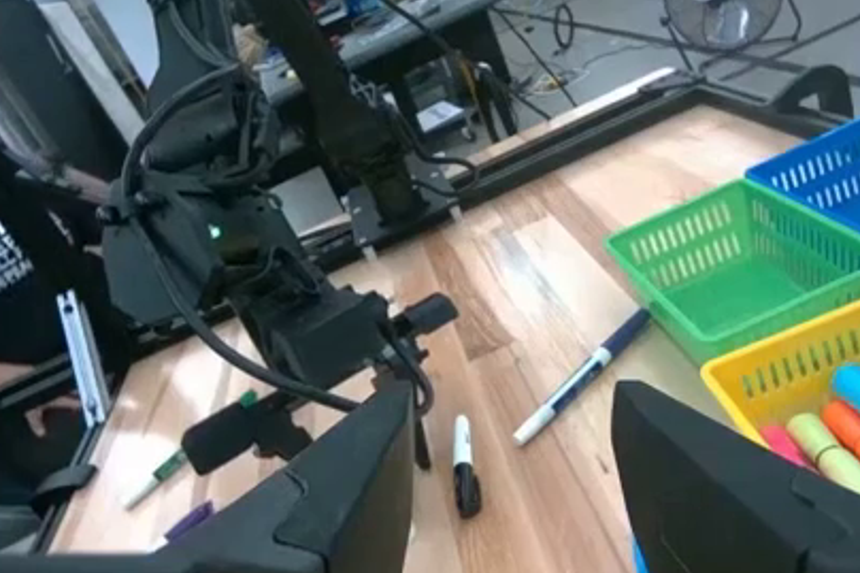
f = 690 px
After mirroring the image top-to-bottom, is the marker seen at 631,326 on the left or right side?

Right

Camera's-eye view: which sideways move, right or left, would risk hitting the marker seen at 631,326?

Right

